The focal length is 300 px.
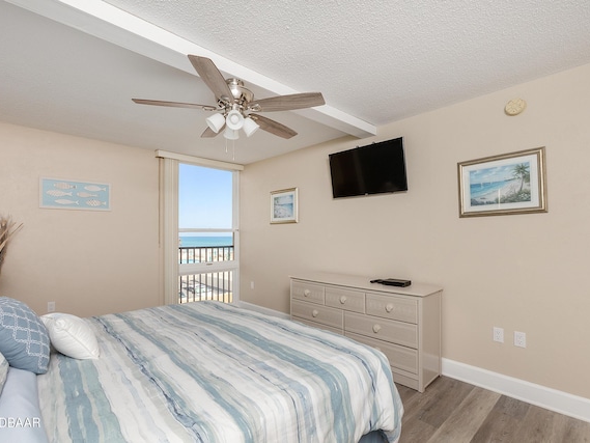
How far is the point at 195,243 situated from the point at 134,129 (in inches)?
77.3

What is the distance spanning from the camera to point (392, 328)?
259 cm

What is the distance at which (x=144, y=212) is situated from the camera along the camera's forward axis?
4.10 metres

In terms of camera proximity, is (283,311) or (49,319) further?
(283,311)

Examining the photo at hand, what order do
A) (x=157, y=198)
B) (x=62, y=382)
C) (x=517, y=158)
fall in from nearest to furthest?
(x=62, y=382) → (x=517, y=158) → (x=157, y=198)

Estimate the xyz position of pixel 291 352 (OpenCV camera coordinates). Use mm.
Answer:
(-18, 698, 1593)

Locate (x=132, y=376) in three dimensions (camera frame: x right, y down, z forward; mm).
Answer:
(-738, 700, 1332)

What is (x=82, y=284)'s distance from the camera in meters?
3.56

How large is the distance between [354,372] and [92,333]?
1403 mm

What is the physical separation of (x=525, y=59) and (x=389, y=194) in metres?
1.50

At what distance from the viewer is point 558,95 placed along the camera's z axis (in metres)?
2.22

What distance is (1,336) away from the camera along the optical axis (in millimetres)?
1259

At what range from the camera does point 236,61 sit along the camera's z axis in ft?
6.55

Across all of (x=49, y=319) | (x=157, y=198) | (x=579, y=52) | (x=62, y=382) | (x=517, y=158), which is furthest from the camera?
(x=157, y=198)

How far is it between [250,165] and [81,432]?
4.35m

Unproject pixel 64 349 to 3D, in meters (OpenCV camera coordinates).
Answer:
(-1.17, 0.65, 1.49)

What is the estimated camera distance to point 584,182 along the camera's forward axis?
2122 mm

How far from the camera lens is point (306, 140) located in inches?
148

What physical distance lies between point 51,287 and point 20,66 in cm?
244

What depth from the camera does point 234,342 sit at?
173 centimetres

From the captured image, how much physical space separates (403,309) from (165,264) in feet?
10.5

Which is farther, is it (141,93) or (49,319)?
(141,93)

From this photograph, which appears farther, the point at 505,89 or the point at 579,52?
the point at 505,89
